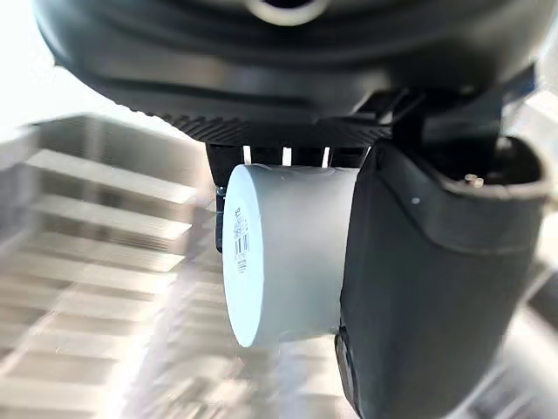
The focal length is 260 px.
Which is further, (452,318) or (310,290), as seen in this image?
(310,290)

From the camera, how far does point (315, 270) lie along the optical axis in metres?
0.071

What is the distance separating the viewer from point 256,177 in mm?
80

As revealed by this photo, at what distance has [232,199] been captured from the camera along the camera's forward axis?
102 millimetres

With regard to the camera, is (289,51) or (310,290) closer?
(289,51)

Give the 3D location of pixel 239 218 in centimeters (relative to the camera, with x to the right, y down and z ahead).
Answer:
(-1.8, -0.2, 9.1)

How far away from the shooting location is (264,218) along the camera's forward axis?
73mm

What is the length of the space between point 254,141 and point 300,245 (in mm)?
38

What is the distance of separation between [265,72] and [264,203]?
1.46 inches

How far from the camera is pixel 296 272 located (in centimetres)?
7.1

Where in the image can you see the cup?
(288, 253)

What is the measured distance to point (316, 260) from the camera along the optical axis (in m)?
0.072

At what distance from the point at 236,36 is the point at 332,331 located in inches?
2.81

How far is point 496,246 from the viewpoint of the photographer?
0.141 ft

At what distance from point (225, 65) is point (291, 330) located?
64mm

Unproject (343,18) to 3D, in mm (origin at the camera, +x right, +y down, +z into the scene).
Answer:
(7, -29, 37)

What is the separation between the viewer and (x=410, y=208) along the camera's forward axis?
4.6 centimetres
